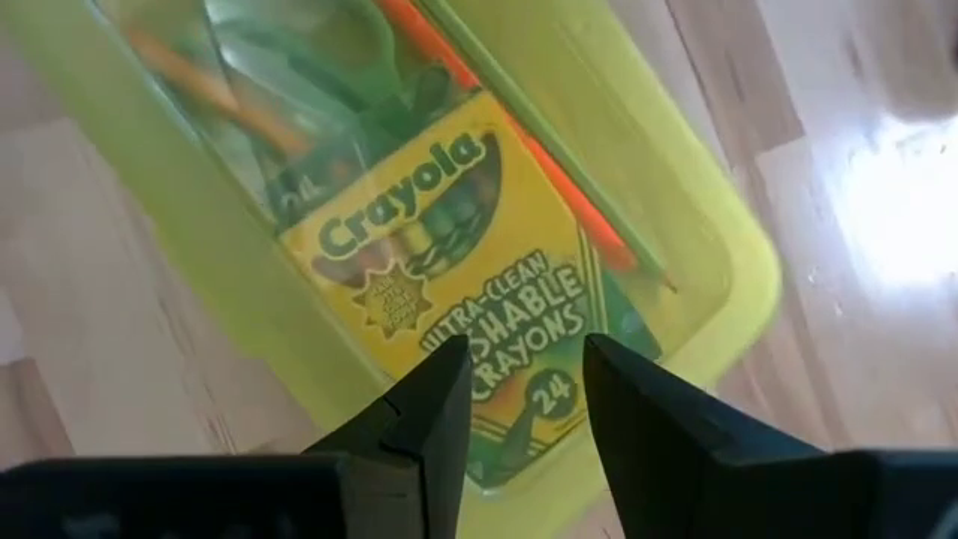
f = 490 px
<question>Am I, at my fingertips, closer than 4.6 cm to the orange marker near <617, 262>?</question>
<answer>nope</answer>
